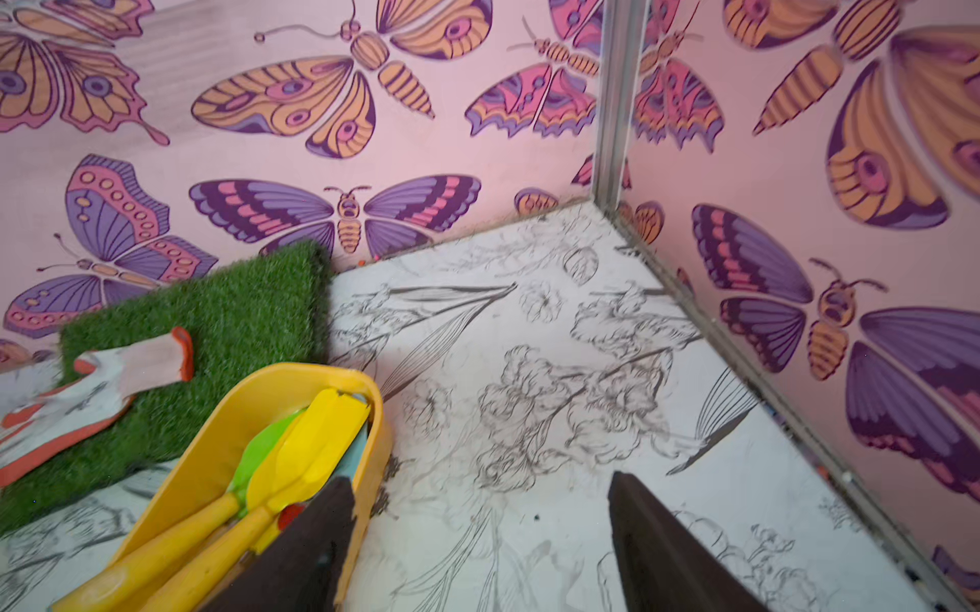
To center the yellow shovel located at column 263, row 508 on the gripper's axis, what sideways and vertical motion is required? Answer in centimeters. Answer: The sideways and vertical offset from the gripper's axis to the yellow shovel located at column 263, row 508 is 17.1 cm to the left and 16.6 cm down.
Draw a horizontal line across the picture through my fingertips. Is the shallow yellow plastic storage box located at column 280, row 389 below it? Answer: No.
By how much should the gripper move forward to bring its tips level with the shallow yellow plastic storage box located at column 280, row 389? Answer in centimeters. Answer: Around 20.5 cm to go.
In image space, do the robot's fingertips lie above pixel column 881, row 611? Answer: Yes.
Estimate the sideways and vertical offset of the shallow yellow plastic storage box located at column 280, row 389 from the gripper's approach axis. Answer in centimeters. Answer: The gripper should go 20.2 cm to the left and 13.9 cm down.
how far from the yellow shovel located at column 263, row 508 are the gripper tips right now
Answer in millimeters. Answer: 261 mm away.
